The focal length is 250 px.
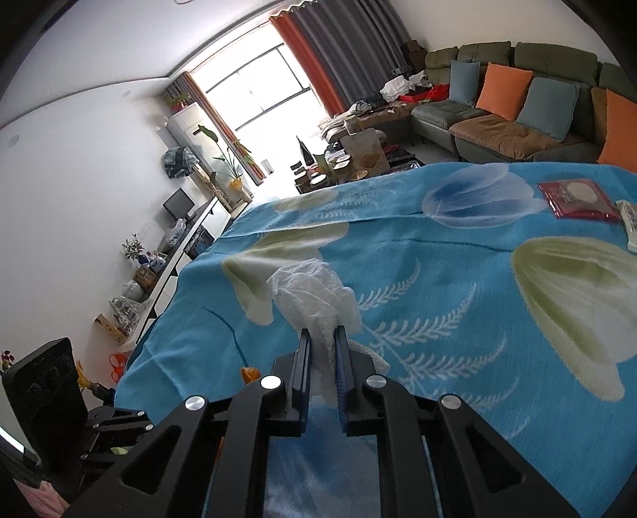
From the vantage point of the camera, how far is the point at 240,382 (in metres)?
0.179

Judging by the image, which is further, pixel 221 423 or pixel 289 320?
pixel 289 320

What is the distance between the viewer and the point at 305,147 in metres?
1.513

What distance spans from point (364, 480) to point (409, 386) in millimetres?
60

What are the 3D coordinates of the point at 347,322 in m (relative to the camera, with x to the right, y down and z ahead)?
(0.014, 0.025, 0.130)

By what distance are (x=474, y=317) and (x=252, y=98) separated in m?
4.104

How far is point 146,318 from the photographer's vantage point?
141.8cm

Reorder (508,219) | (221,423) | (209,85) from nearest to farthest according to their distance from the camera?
(221,423) < (508,219) < (209,85)

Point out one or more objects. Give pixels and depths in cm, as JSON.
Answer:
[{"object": "crumpled white tissue", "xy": [314, 295], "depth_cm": 13.2}]

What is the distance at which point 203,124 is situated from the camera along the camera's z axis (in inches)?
102.62

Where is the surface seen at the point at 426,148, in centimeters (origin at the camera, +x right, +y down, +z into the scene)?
(88.7, -107.4, 171.9)

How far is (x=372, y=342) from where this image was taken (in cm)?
15.1

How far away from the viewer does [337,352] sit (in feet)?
0.315

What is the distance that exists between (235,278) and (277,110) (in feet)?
12.857

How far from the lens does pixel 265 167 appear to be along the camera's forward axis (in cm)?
359.7

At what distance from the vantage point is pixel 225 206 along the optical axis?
296.4 centimetres

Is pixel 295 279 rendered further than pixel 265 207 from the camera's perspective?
No

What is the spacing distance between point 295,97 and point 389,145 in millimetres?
2865
